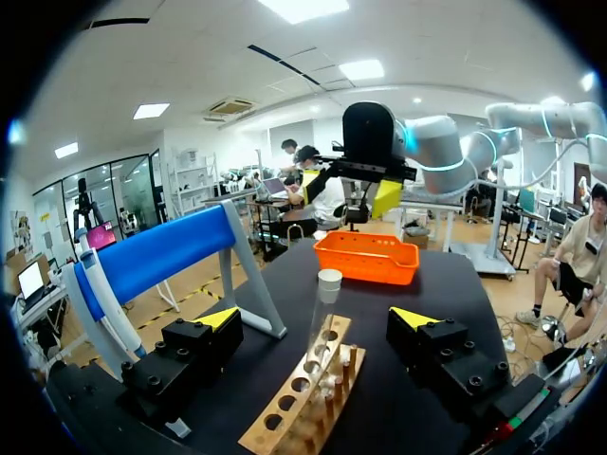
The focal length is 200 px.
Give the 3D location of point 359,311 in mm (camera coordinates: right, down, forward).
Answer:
(108, 170, 425)

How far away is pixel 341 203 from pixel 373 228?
147.4 centimetres

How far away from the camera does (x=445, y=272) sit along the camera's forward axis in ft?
1.689

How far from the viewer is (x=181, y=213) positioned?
146.02 inches

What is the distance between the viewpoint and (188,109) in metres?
2.784

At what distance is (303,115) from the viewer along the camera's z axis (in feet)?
15.404

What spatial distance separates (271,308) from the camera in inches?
14.00

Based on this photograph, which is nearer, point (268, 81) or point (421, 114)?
point (268, 81)

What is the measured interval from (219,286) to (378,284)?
1.882 metres

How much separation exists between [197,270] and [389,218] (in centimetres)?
328.6

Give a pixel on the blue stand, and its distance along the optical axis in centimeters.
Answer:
(171,252), 22.2 centimeters

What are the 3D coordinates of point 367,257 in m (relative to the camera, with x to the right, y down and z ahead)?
(0.141, 0.053, 0.498)

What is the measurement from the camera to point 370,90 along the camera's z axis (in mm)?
2877

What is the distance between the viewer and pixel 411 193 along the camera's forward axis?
75.22 inches

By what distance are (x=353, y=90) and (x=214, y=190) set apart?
4.017 m

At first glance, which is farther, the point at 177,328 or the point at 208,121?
the point at 208,121

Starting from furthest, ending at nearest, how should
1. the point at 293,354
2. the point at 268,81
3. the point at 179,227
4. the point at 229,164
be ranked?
the point at 229,164, the point at 268,81, the point at 293,354, the point at 179,227

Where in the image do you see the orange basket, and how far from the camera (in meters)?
(368, 258), 0.499 meters

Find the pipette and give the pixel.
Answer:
(104, 304)

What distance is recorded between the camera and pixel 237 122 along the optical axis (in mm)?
4251
